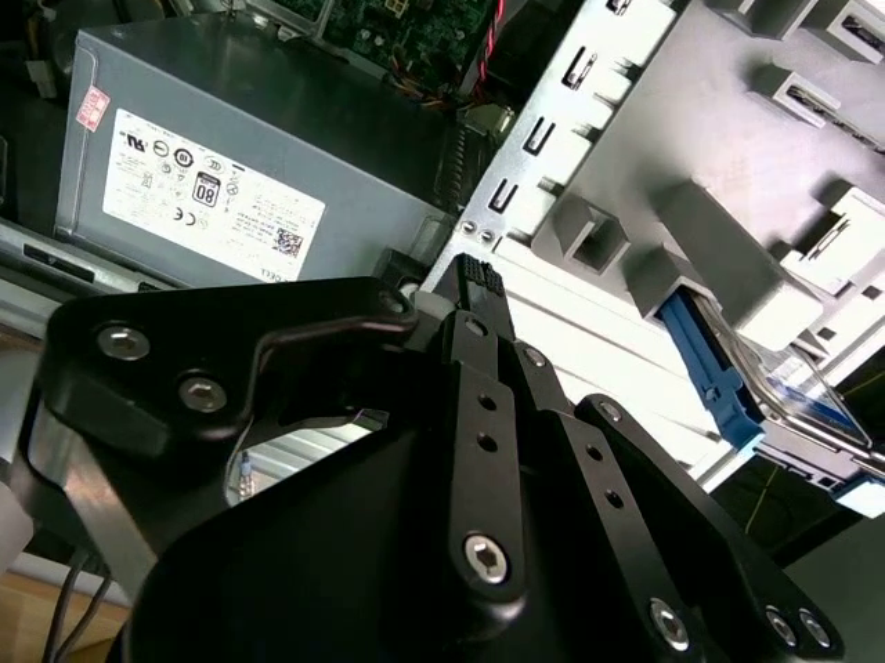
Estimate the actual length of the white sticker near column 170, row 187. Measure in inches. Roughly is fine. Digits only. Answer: 3
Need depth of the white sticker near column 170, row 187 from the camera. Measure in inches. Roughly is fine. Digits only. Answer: 8
